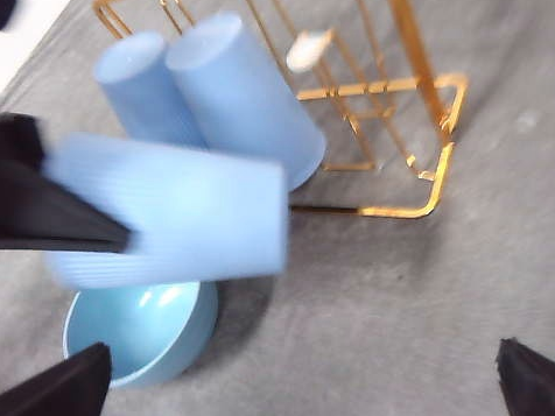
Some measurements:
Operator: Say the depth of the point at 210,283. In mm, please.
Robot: 377
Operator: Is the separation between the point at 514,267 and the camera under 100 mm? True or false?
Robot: false
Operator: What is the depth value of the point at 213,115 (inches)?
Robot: 13.7
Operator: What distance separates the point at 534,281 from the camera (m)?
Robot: 0.300
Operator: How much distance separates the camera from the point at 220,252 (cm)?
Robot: 23.7
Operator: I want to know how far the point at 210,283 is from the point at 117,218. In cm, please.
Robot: 16.2
